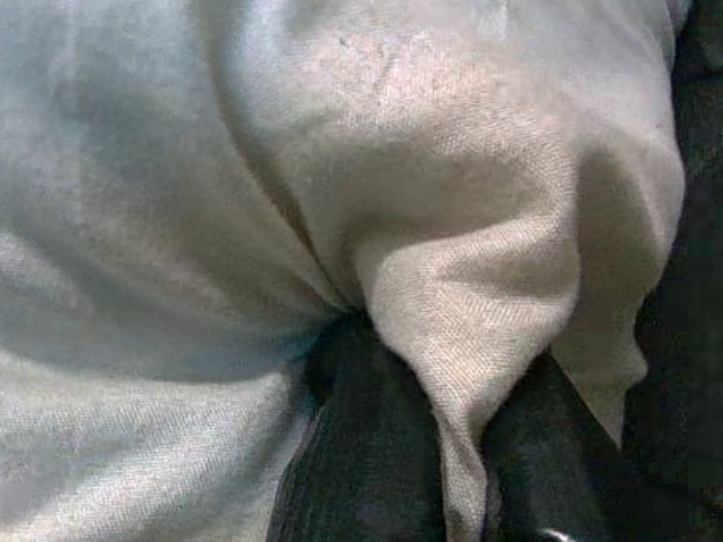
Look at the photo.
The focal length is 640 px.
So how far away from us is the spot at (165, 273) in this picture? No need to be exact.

The camera is 78 mm from the spot at (165, 273).

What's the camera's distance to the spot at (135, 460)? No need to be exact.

77 mm, roughly.

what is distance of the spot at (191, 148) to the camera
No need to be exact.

Its depth is about 70 mm.

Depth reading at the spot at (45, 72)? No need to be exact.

It's 68 mm away.

